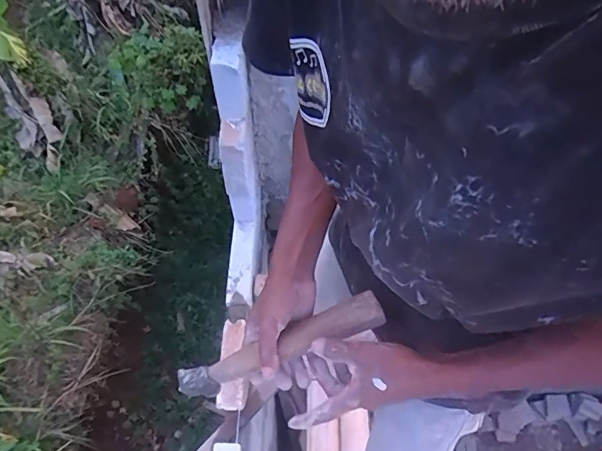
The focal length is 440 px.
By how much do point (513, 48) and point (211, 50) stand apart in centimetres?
117.9

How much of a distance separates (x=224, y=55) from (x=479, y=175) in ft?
3.585

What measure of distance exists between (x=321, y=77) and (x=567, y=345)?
30.3 cm

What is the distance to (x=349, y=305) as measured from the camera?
0.524 metres

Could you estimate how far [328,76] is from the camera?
0.317 m

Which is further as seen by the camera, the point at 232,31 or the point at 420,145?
the point at 232,31

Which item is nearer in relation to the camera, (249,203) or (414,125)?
(414,125)

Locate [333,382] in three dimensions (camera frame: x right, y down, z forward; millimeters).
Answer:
(39, 188, 530)

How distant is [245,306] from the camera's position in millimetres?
1447

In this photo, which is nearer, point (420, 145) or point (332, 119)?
point (420, 145)

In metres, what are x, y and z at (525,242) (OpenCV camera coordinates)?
(0.121, 0.009, 0.239)

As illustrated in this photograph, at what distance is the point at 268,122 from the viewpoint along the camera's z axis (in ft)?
5.005

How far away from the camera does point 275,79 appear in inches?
54.17

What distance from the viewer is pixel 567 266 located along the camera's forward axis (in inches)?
9.13

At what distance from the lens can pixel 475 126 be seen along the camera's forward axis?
0.207 m

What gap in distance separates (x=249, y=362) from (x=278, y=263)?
0.415 ft

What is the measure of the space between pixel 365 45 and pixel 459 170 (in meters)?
0.093

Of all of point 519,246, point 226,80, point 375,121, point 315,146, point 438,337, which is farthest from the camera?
point 226,80

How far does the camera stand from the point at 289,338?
51.8 cm

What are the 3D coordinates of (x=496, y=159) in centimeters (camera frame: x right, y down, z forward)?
(9.3, -3.2, 21.1)

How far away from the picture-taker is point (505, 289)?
0.289 metres

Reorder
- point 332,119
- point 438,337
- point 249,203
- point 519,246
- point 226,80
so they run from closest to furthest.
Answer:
point 519,246 < point 332,119 < point 438,337 < point 226,80 < point 249,203

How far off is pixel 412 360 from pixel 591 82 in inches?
13.32
